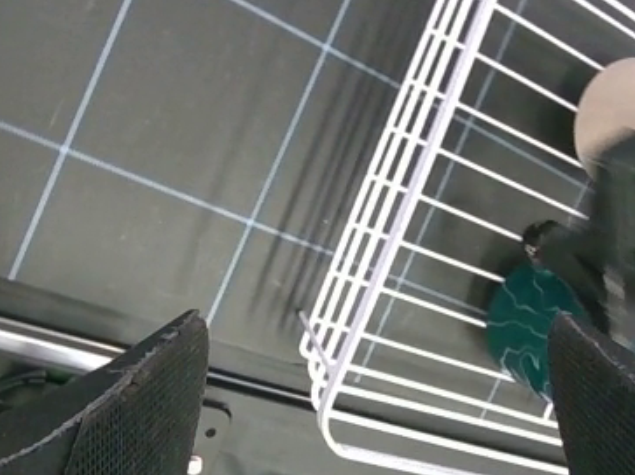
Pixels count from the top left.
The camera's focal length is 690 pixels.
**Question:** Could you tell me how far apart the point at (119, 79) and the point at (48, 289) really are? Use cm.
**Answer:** 11.5cm

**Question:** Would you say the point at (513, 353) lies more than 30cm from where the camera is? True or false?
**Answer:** true

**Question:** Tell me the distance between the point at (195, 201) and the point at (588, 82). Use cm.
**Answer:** 27.0cm

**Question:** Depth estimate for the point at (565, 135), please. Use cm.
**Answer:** 45.0cm

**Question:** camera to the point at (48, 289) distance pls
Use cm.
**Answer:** 37.3cm

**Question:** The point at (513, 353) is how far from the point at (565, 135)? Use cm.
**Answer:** 15.2cm

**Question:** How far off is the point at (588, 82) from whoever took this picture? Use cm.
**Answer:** 44.8cm

